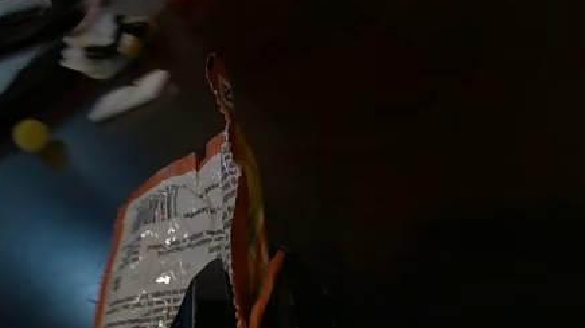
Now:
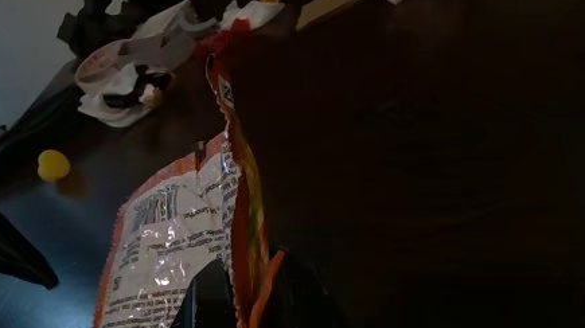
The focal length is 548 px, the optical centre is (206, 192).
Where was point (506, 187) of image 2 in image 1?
[436, 105]
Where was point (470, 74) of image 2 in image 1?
out of view
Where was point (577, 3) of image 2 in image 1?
out of view
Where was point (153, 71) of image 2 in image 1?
[133, 21]
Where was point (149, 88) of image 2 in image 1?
[127, 37]
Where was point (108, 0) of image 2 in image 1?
out of view
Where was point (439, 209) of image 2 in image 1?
[377, 131]
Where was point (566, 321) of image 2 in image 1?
[472, 223]
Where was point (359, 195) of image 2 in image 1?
[310, 124]
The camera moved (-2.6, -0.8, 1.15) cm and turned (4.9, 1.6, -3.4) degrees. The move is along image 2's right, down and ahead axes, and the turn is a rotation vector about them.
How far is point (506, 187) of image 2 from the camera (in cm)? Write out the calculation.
Match in image 1: (436, 105)
Lens distortion: small
Without the rotation = (436, 105) rotated by (-4.9, -1.6, 3.4) degrees = (420, 166)
Shift in x = 420 − 506 = -86 px
Pixels from centre = 420 − 206 = 214 px
Depth = (focal length × move right − pixels from centre × move ahead) / shift = (548 × (-2.6) − 214 × 1.15) / (-86) = (-1424.8 − 246.1) / (-86) = -1670.9 / (-86) = 19.4 cm
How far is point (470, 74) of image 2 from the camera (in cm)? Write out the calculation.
Match in image 1: out of view, so can't triangulate
Depth ≈ 25.3 cm
